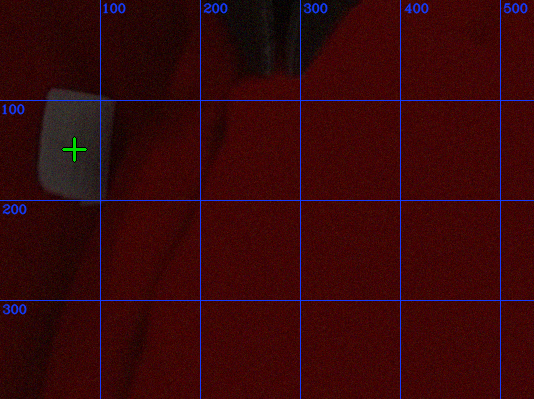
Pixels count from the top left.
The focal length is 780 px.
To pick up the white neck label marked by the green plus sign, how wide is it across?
1.7 centimetres
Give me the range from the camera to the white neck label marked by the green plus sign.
19.2 centimetres
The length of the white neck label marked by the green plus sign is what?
2.7 centimetres
